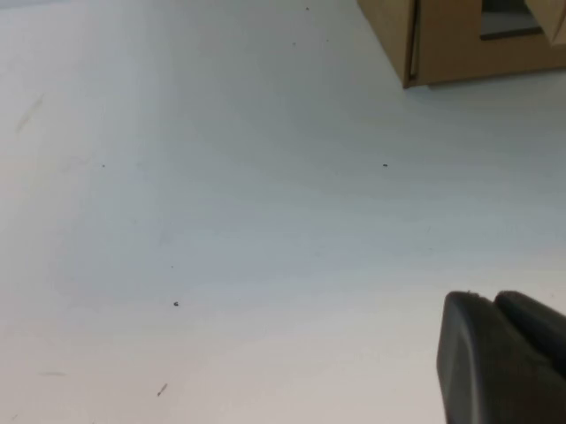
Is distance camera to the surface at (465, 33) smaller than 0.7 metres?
Yes
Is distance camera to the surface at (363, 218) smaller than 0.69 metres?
Yes
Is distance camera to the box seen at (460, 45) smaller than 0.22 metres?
No
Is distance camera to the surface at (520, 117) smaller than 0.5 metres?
Yes
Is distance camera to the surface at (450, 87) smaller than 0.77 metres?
Yes
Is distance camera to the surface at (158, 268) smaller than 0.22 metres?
No
